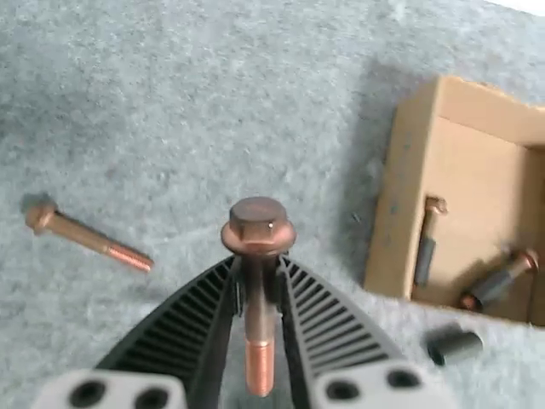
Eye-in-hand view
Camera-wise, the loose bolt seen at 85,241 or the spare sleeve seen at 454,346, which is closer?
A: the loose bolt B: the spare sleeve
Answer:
A
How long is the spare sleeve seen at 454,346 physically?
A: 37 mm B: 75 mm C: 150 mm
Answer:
A
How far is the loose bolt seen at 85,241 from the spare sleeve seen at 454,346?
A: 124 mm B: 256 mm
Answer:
B
